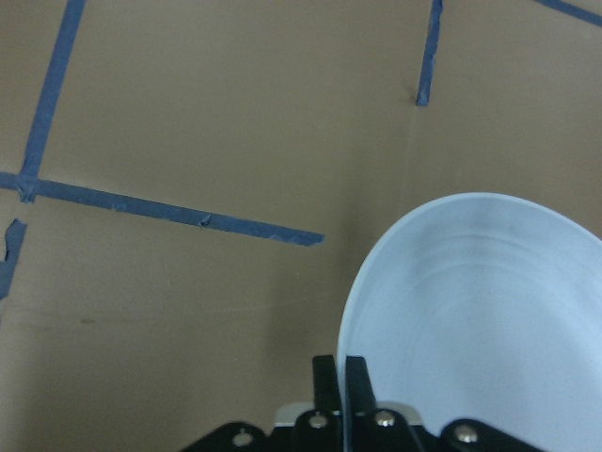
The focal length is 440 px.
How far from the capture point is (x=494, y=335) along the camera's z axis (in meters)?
0.205

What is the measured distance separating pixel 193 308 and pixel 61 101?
0.151 m

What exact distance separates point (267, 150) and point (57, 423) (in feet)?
0.682

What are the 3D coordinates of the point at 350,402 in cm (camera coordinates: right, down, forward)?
(1.4, 5.1, 12.7)

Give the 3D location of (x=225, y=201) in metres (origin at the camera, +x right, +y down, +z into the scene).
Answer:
(-0.051, -0.018, 0.286)

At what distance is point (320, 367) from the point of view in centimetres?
14.8

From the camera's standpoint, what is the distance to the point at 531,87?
1.164ft

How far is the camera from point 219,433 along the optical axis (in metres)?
0.107

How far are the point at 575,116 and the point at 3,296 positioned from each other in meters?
0.436

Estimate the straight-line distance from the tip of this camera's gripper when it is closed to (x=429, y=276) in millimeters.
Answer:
73

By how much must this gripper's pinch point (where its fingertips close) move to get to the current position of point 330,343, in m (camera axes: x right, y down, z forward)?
(0.006, 0.020, 0.133)

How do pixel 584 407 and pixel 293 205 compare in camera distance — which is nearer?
pixel 584 407

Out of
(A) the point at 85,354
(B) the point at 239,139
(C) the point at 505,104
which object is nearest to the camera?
(A) the point at 85,354

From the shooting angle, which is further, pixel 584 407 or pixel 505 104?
pixel 505 104

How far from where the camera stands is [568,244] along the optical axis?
200 mm

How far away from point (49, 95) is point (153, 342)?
0.164m

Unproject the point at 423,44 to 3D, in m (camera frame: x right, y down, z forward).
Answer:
(0.092, -0.140, 0.334)

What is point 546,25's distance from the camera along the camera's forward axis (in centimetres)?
36.5

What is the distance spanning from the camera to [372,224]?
0.310 metres

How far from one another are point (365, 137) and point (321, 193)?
0.176 ft

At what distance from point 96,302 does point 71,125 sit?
0.109 metres

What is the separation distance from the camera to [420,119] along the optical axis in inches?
12.89

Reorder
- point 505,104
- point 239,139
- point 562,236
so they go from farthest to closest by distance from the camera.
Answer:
point 505,104 → point 239,139 → point 562,236

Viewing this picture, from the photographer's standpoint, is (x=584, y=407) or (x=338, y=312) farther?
(x=338, y=312)

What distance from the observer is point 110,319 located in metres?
0.263

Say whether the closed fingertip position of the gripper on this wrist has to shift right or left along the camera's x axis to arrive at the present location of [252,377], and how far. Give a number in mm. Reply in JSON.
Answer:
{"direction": "left", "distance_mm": 45}

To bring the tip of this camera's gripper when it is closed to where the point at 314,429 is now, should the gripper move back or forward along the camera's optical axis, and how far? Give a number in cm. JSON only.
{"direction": "back", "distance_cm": 5.1}
